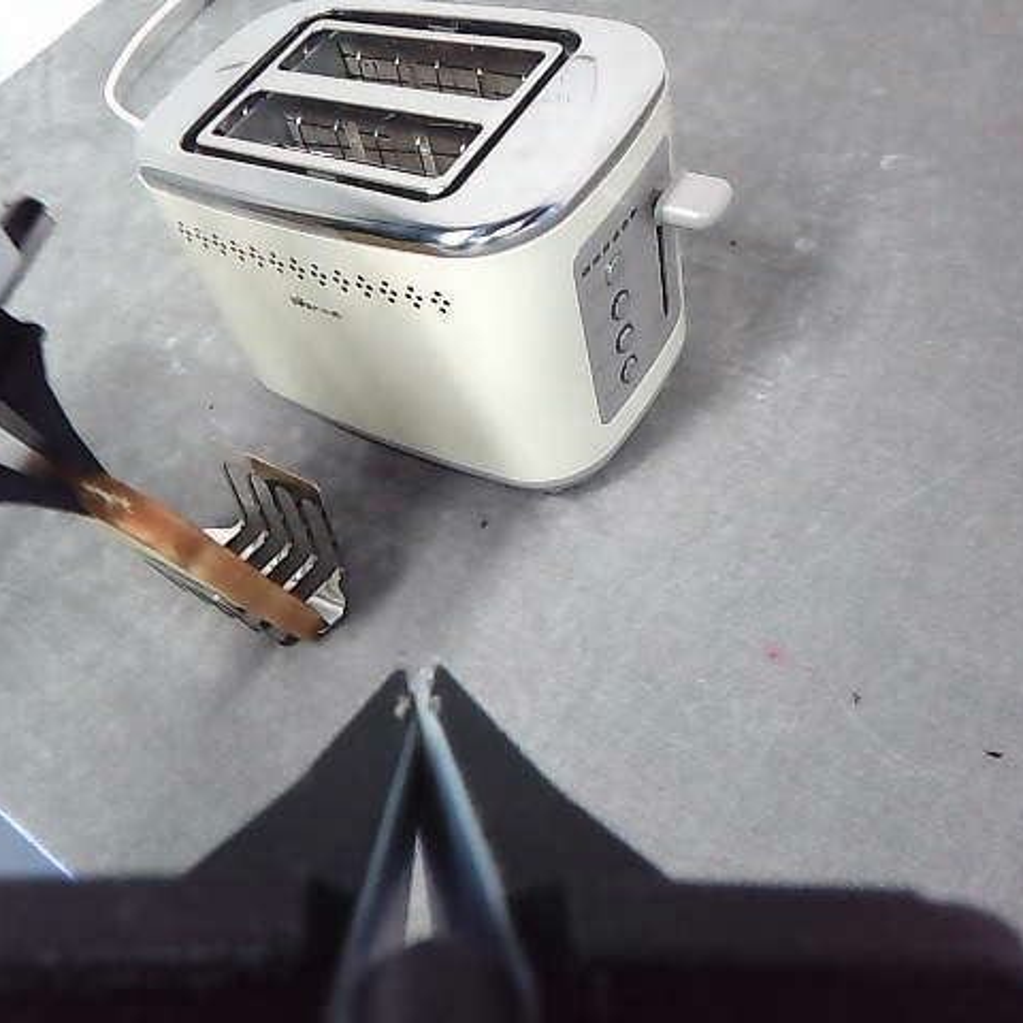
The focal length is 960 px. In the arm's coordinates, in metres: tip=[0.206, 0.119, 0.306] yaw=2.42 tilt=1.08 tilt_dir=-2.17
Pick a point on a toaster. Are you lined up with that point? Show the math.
Toaster: at (429, 203)
Going straight down, the gripper lands: below the image
Error right in the image ≈ -0.021 m
Error up in the image ≈ 0.278 m
Image right, in the arm's axes = (cos(yaw), sin(yaw)) = (cos(2.42), sin(2.42)) = (-0.751, 0.661)
Image up, in the arm's axes = (-sin(yaw), cos(yaw)) = (-0.661, -0.751)
Move = error right × image right + error up × image up = -0.021 × (-0.751, 0.661) + 0.278 × (-0.661, -0.751) = (-0.168, -0.223) m
Goal = tip + move = (0.206, 0.119) + (-0.168, -0.223) = (0.038, -0.104) m
Distance to move = √((-0.168)² + (-0.223)²) = 0.279 m
Lined up (within 0.02 m)? 0.279 ≥ 0.02, so no
